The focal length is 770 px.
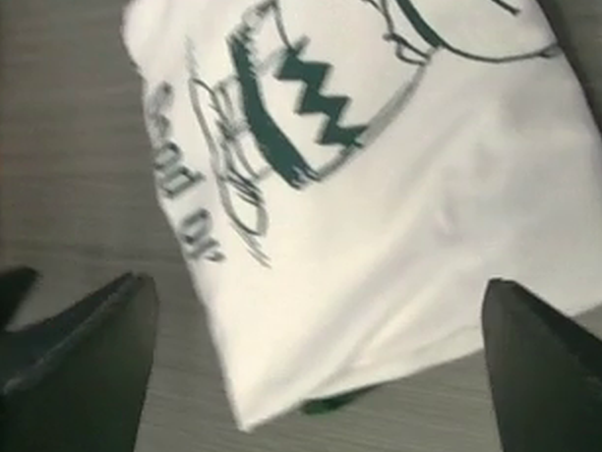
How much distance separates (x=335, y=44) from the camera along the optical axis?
30.9 centimetres

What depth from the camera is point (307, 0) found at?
0.31 m

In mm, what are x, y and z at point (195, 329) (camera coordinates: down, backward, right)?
(58, -444, -60)

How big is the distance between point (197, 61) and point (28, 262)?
9.16 inches

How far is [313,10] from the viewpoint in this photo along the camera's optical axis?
1.023 feet

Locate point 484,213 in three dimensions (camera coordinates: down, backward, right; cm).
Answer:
(-0.5, -30.2, 7.3)

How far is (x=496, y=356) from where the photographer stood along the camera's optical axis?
0.441 feet

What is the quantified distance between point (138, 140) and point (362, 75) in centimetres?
19.2

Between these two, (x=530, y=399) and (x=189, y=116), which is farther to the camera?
(x=189, y=116)

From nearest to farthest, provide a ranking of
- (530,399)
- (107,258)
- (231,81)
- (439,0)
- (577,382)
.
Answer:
1. (577,382)
2. (530,399)
3. (439,0)
4. (231,81)
5. (107,258)

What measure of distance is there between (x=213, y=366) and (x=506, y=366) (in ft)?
1.07

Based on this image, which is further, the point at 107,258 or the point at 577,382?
the point at 107,258

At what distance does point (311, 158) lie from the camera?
1.087 feet

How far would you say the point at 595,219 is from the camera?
0.29m

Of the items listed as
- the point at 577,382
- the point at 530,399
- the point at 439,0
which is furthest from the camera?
the point at 439,0

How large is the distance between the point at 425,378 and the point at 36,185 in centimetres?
29.6

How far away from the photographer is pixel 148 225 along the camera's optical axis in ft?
1.50

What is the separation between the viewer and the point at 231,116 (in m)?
0.36

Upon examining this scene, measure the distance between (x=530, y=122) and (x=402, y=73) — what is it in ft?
0.17

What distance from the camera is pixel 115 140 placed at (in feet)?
1.54

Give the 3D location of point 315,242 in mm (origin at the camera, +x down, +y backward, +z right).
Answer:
(7, -345, 7)

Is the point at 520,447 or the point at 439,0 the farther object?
the point at 439,0

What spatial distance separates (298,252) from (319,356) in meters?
0.05
